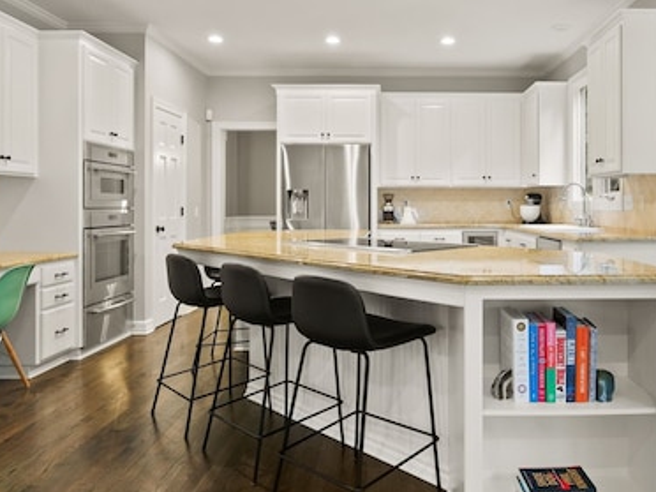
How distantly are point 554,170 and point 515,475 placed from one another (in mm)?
4078

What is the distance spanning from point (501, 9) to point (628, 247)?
214 cm

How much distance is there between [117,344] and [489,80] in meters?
4.67

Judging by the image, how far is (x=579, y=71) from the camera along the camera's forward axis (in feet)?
16.2

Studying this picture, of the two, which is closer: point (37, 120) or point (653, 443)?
point (653, 443)

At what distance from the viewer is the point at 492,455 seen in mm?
2062

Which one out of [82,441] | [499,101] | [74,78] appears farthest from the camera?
[499,101]

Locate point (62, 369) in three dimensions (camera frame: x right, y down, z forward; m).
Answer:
(-1.79, 0.83, 4.22)

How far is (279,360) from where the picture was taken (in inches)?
124

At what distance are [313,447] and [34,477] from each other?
1.15 meters

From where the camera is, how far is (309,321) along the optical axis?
2.13m

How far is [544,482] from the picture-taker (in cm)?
190

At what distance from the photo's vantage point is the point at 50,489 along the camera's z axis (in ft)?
8.18

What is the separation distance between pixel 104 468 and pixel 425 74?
5.06 meters

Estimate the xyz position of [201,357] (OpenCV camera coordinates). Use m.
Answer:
(-0.88, 0.79, 4.30)

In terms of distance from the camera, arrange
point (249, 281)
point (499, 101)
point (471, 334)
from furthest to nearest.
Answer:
point (499, 101), point (249, 281), point (471, 334)

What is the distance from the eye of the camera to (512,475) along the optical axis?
80.5 inches

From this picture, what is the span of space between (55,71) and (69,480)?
9.88ft

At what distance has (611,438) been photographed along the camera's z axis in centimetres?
197

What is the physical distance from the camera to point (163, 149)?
5.46 m

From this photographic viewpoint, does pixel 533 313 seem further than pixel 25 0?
No

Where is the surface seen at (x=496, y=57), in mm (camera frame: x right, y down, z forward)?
(1770, -1981, 5543)

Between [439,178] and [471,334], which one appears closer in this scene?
[471,334]
